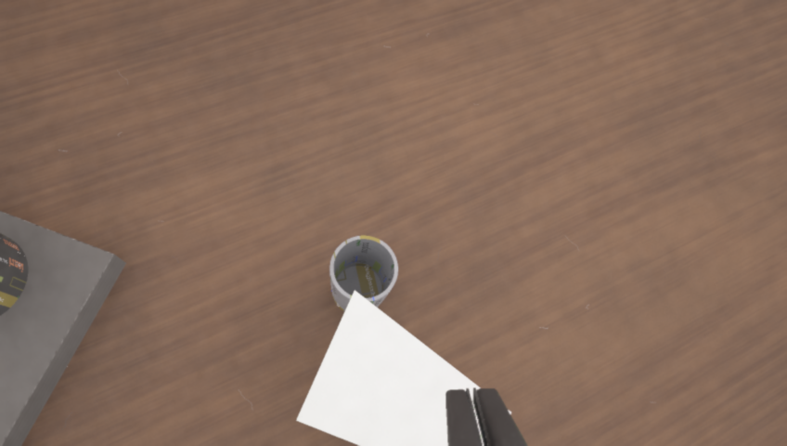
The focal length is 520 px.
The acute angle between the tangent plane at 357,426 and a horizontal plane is 50 deg.
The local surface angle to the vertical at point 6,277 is 0 deg.
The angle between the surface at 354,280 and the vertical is 90 deg.
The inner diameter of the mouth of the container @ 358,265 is 3 cm.
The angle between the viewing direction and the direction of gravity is 21 deg.
